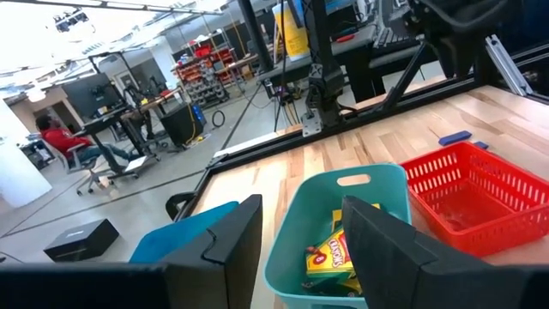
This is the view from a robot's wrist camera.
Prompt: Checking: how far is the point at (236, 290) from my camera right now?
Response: Approximately 6.8 cm

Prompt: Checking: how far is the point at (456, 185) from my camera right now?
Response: Approximately 38.3 cm

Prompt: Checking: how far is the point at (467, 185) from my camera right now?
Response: Approximately 37.7 cm

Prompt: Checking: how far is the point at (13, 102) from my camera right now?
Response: Approximately 376.7 cm

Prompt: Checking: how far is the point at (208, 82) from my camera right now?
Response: Approximately 423.2 cm

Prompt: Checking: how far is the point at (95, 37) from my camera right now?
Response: Approximately 387.8 cm

